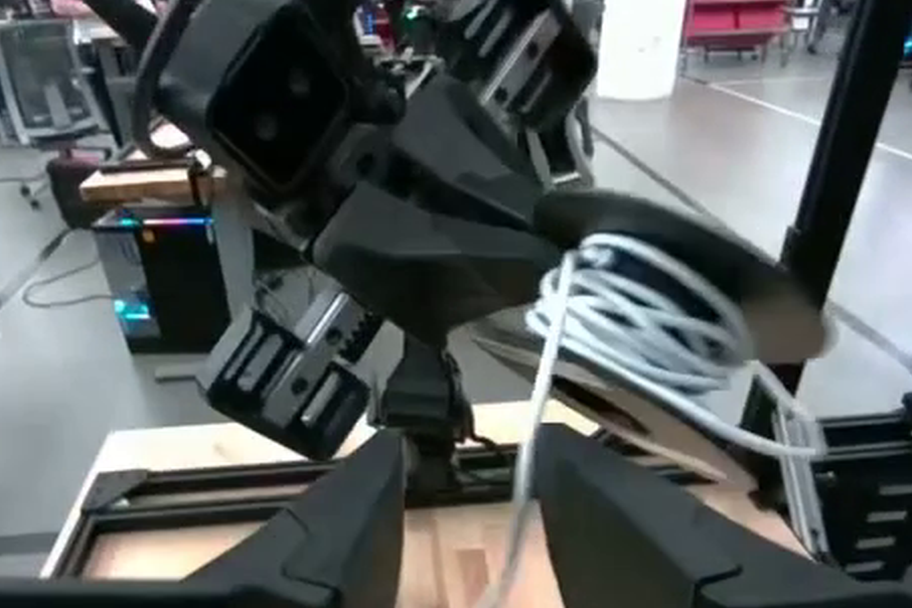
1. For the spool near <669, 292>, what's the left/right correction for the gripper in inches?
1.6 to the right
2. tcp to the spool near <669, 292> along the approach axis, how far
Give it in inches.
1.1
